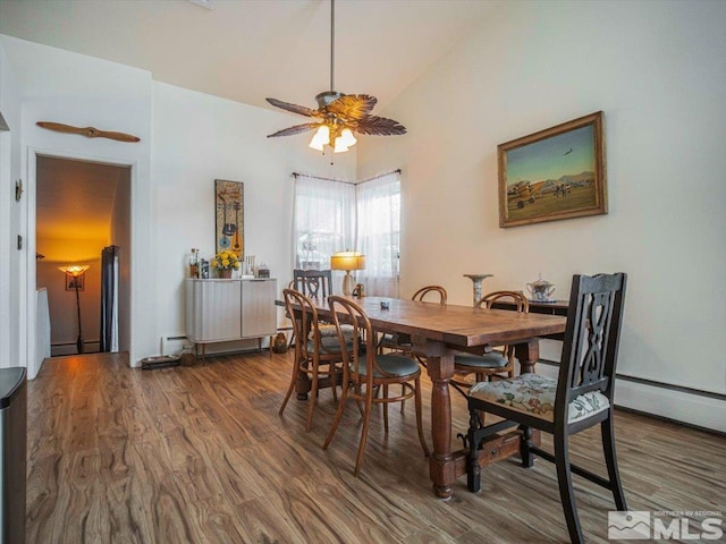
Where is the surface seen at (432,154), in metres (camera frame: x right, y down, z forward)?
(0.84, -1.41, 4.50)

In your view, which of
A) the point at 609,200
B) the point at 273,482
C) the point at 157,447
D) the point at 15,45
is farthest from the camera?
the point at 15,45

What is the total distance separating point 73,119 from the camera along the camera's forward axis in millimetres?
3797

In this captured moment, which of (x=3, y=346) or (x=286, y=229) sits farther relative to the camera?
(x=286, y=229)

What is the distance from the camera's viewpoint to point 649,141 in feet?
8.89

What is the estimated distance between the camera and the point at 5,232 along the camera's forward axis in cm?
307

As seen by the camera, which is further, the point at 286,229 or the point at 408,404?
the point at 286,229

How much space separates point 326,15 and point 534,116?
2.21 metres

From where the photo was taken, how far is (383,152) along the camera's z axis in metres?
5.27

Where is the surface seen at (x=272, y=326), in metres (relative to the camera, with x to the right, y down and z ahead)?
(-1.12, 0.68, 4.66)

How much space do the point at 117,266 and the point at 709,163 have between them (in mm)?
7150

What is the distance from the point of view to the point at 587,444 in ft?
7.29

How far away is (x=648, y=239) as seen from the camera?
8.94 feet

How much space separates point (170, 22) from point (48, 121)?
156 cm

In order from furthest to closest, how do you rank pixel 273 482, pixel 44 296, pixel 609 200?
pixel 44 296
pixel 609 200
pixel 273 482

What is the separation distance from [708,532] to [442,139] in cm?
390

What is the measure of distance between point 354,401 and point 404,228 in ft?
8.45

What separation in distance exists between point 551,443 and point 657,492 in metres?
0.59

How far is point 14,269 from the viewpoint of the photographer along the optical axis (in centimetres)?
333

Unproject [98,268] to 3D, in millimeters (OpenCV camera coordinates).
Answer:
(-5099, -76, 7211)

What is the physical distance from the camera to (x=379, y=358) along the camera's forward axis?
7.46 feet

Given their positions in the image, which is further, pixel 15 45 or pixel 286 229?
pixel 286 229

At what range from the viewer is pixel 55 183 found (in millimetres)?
5402
